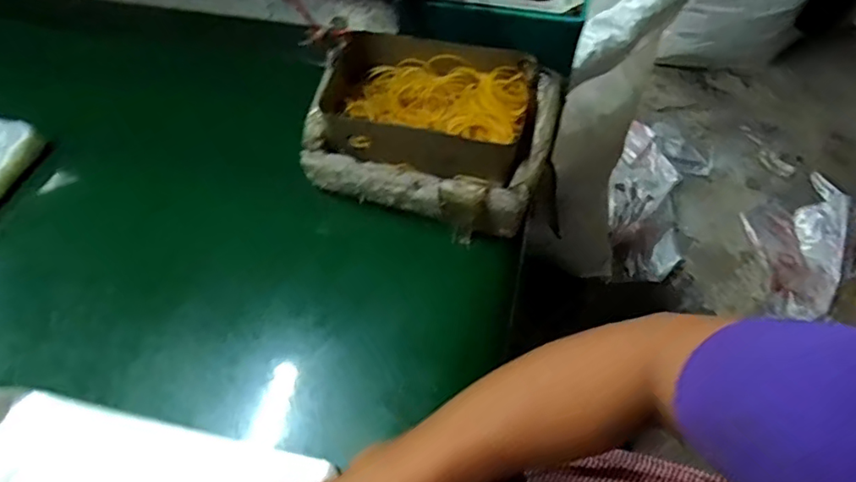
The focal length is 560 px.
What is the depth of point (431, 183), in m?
0.46
